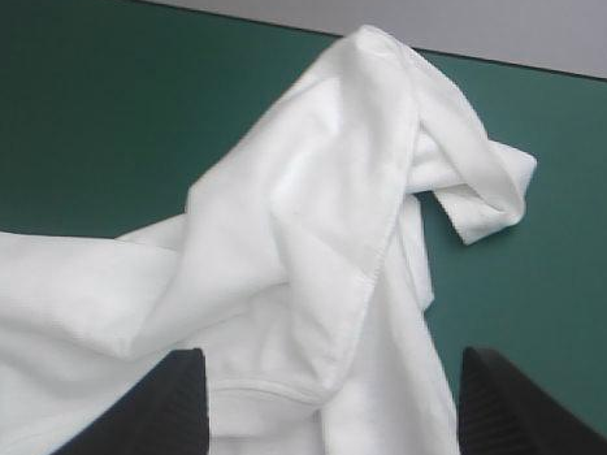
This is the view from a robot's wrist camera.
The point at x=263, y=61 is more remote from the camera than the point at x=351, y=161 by 6.3 cm.
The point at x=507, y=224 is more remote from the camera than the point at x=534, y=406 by 22.7 cm.
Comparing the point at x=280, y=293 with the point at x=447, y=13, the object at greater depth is the point at x=447, y=13.
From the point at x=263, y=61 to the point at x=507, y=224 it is 16.9 cm.
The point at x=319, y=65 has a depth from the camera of 35.1 cm.
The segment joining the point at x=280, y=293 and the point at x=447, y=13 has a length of 19.4 cm.
